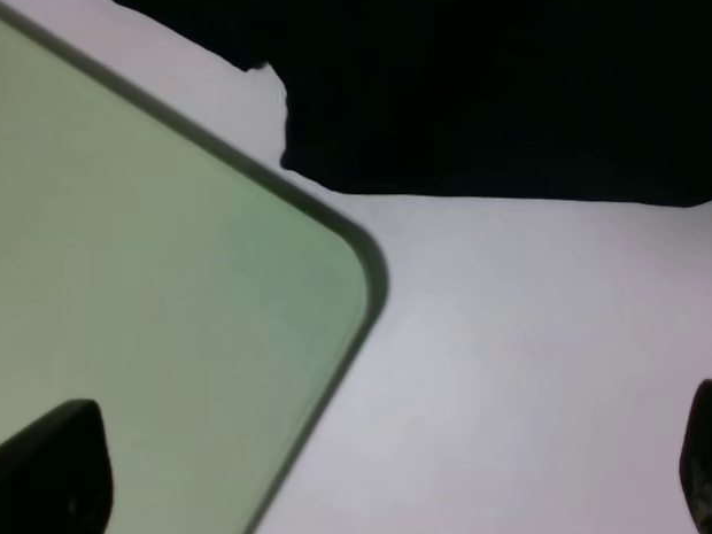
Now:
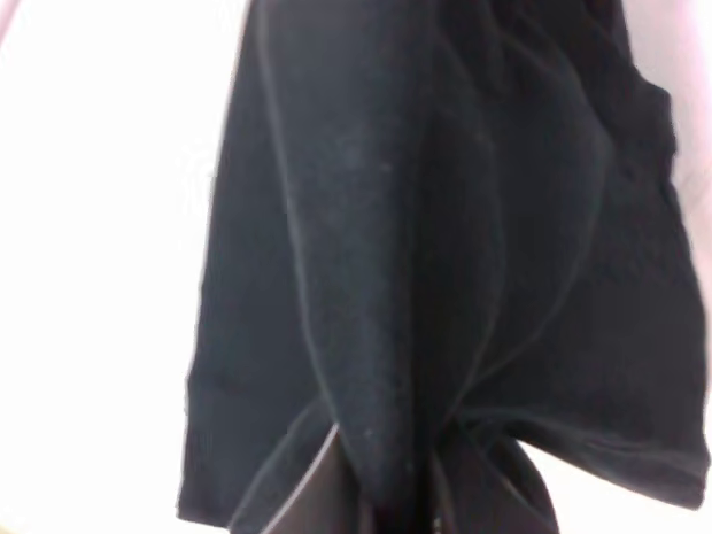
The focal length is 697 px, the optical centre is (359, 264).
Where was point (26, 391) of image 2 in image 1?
out of view
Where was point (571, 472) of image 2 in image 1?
out of view
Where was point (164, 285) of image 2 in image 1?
out of view
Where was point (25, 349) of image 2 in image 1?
out of view
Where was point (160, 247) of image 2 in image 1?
out of view
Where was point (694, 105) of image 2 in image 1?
out of view
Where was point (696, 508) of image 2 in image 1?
out of view
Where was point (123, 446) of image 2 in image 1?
out of view
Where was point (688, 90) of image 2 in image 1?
out of view
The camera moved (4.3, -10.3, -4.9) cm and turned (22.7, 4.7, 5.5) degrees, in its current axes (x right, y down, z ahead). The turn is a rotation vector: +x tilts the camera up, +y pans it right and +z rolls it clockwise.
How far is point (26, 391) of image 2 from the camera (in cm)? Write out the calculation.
In image 1: out of view, so can't triangulate
Depth by eye ≈ 48.0 cm
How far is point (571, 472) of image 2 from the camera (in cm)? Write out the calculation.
In image 1: out of view, so can't triangulate
Depth by eye ≈ 36.1 cm
